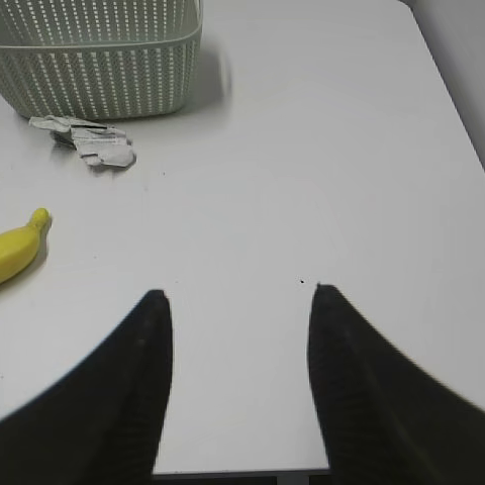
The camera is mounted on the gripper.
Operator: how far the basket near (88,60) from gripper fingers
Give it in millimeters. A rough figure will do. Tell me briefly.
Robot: Right now, the basket near (88,60) is 371 millimetres from the gripper tips.
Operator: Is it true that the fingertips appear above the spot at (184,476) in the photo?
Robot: Yes.
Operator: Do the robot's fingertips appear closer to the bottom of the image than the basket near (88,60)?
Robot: Yes.
